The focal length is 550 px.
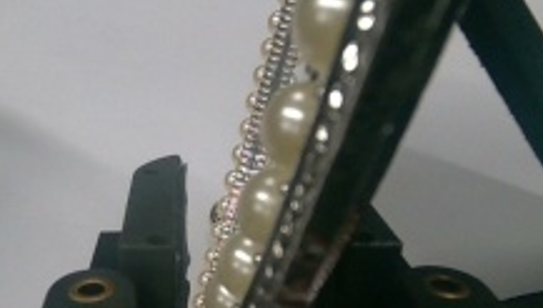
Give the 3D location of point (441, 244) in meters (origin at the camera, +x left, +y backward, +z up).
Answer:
(-0.050, -0.171, -0.027)

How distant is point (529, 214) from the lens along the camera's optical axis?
0.576 ft

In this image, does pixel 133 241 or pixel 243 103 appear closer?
pixel 133 241

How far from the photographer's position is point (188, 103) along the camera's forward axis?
0.23 metres

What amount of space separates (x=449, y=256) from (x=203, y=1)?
0.639 feet

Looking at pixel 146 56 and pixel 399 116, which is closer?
pixel 399 116

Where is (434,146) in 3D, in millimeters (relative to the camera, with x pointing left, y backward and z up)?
(-55, -199, 2)

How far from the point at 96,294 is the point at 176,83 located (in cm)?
18.7

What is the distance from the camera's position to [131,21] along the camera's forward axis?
294 mm

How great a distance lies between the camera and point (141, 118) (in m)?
0.23

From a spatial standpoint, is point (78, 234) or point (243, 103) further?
point (243, 103)

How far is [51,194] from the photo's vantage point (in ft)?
0.67

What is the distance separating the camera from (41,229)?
7.55 inches

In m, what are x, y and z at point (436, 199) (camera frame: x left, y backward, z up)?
(-0.052, -0.183, -0.015)

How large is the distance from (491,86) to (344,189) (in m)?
0.19

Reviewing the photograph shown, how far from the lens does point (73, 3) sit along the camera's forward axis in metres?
0.32

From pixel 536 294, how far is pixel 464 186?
41 millimetres

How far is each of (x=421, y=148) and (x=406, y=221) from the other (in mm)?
33

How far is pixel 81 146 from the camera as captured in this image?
22.3 cm

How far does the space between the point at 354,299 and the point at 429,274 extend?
1.1 cm

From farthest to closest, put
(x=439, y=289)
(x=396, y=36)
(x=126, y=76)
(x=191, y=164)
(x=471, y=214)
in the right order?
(x=126, y=76)
(x=191, y=164)
(x=471, y=214)
(x=439, y=289)
(x=396, y=36)

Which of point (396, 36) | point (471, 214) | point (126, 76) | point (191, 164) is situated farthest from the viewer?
point (126, 76)

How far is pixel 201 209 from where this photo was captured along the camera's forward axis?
7.50 inches
